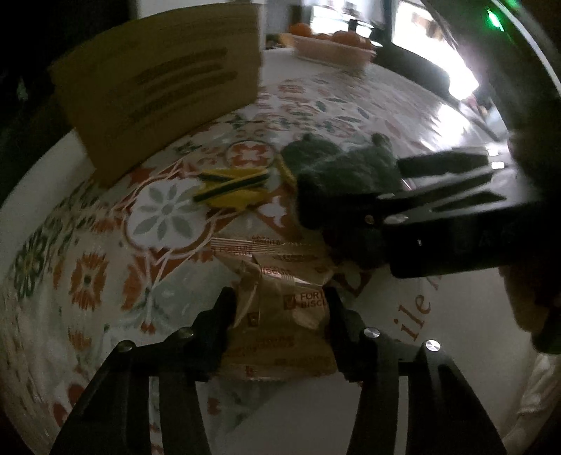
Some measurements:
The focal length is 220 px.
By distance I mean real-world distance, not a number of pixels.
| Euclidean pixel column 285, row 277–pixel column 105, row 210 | 184 mm. |
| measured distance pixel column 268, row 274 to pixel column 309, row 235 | 65 mm. |
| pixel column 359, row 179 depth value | 121 mm. |
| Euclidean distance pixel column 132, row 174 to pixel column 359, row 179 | 213 mm. |
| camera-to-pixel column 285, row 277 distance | 99 mm. |
